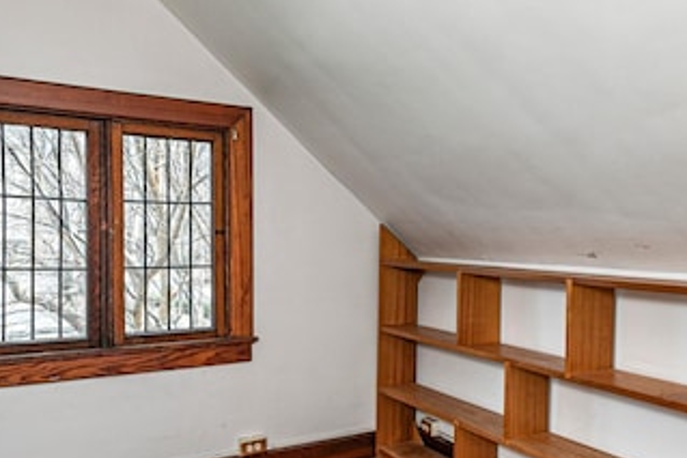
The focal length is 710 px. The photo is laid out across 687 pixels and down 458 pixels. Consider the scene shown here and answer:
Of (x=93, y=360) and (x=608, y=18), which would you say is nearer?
(x=608, y=18)

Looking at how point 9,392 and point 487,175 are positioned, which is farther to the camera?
point 9,392

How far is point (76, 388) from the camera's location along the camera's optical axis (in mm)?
3485

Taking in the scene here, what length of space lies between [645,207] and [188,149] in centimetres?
238

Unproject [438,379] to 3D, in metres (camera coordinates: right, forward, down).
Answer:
(0.55, 4.02, 0.87)

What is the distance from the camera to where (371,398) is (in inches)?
165

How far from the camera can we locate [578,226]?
2.66m

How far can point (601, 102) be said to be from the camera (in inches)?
78.1

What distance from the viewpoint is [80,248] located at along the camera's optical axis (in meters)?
3.58

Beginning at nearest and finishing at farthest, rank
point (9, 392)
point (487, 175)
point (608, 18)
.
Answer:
1. point (608, 18)
2. point (487, 175)
3. point (9, 392)

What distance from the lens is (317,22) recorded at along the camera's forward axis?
107 inches

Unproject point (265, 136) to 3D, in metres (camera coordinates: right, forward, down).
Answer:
(-0.39, 3.94, -0.48)

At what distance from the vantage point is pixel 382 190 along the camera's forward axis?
3.71 m

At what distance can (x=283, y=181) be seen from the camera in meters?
3.97

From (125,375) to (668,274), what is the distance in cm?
255

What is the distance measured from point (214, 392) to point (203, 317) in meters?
0.40

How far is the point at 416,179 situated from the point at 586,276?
94cm

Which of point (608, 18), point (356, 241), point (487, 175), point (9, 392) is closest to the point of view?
point (608, 18)

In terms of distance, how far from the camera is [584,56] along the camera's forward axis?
1.89 m

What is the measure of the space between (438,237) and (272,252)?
2.96 feet

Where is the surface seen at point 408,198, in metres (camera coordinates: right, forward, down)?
(0.33, 3.55, -0.14)

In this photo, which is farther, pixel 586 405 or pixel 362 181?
pixel 362 181

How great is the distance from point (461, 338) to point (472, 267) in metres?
0.36
